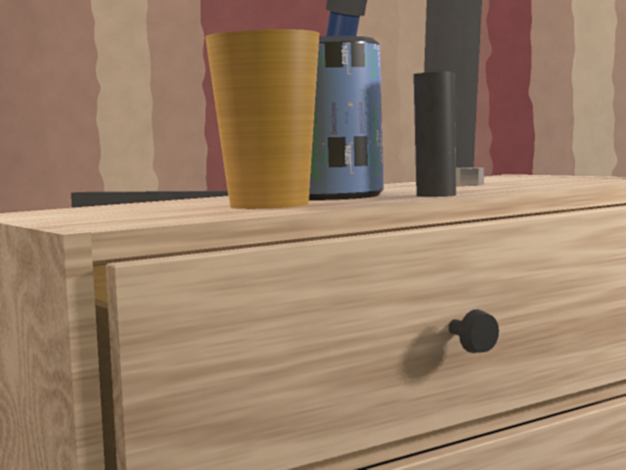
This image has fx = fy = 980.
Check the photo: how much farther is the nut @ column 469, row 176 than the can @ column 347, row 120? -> 110mm
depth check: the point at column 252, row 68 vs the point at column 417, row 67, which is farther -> the point at column 417, row 67
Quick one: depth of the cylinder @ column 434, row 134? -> 660mm
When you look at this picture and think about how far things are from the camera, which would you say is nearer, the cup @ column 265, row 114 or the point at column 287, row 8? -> the cup @ column 265, row 114
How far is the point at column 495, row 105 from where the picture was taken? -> 3544mm
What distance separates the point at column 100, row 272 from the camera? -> 685mm
